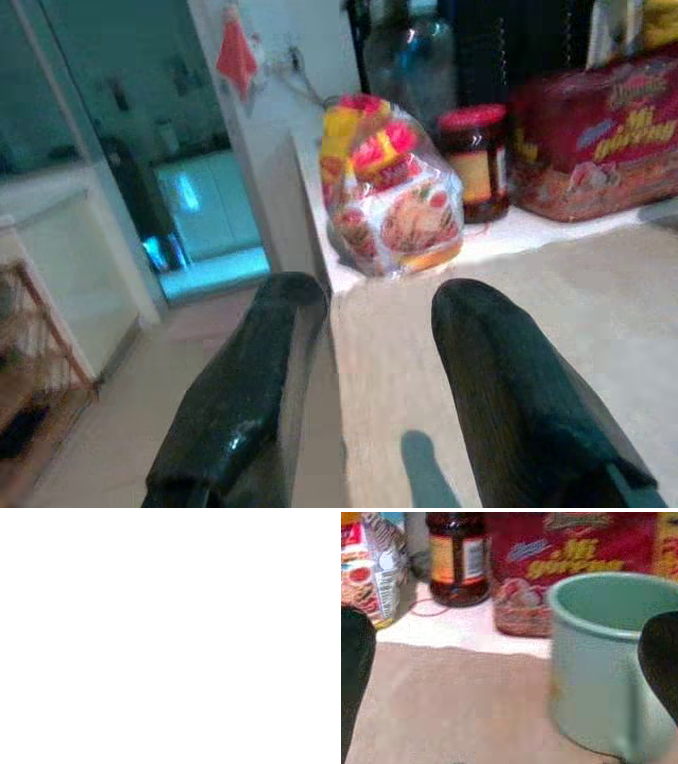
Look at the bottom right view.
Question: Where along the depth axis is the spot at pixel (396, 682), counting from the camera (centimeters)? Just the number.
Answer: 29.5

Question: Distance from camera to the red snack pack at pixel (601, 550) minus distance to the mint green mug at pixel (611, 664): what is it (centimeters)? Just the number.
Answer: 9.9

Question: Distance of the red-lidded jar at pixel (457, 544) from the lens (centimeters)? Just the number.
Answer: 37.4

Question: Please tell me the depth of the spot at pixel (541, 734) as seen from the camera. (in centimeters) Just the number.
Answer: 25.3

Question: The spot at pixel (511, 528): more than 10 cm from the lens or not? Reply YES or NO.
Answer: YES

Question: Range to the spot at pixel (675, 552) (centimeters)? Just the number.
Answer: 30.8

